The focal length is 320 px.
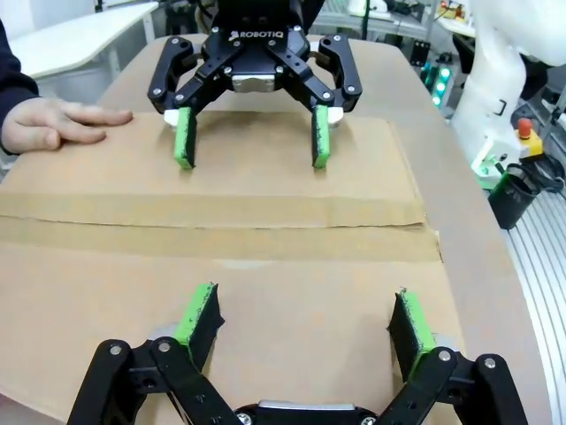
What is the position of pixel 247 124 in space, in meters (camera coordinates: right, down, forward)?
(-0.030, -0.076, 0.255)

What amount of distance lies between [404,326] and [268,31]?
0.218 m

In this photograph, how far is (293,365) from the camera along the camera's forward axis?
0.138 meters

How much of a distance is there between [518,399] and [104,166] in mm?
279

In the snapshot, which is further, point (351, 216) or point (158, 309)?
point (351, 216)

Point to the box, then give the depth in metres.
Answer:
[264, 221], 0.191 metres

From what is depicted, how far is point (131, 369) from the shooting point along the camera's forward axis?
0.292 ft

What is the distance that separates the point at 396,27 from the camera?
126.5 cm

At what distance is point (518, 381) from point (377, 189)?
0.230 m

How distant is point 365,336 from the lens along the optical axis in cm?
14.7

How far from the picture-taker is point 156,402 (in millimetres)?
113

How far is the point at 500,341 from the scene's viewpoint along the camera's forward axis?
23.8 cm

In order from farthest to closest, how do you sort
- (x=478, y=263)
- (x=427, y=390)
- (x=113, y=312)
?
(x=478, y=263) > (x=113, y=312) > (x=427, y=390)

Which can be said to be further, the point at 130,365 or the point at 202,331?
the point at 202,331

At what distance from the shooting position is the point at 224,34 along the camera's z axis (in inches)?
8.47

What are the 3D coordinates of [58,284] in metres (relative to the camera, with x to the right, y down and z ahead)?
(-0.135, 0.040, 0.157)

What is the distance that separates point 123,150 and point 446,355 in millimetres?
253

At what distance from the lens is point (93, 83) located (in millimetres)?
1351
